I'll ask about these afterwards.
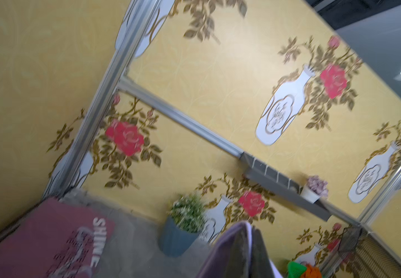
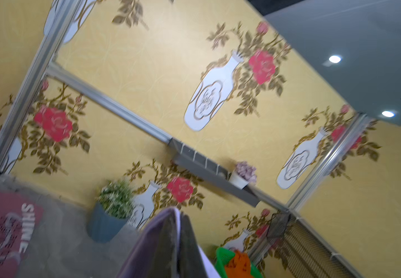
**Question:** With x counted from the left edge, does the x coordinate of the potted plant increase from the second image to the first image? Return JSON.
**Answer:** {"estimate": "yes"}

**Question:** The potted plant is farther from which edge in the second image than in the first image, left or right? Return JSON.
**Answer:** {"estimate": "right"}

